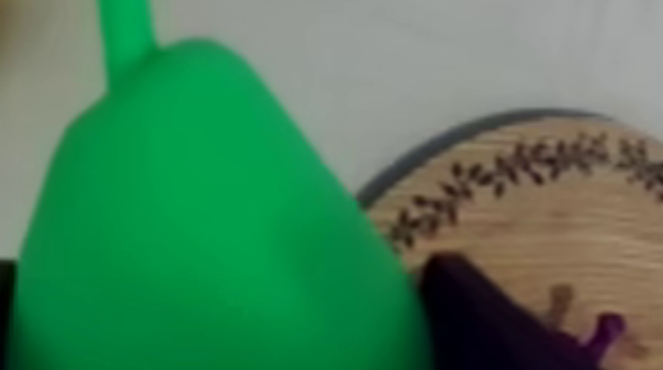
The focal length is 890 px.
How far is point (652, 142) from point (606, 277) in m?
0.08

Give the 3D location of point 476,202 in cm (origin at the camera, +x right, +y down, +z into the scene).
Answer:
(7.0, 0.9, 42.1)

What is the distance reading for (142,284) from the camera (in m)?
0.11

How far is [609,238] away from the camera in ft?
1.48

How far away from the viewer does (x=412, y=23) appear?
438 mm

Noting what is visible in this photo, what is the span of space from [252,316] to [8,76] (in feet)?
1.00

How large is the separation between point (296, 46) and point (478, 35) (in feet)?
0.32

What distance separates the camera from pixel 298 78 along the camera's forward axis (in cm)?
42.1

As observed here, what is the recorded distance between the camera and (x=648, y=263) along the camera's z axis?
1.522ft

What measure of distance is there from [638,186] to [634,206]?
11mm

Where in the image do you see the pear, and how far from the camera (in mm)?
[211,261], 115 mm

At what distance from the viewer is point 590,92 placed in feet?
1.54

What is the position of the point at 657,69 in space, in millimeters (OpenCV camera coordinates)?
(190, -64, 485)

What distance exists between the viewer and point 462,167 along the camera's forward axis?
41.7cm

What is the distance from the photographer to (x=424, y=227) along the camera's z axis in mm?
412
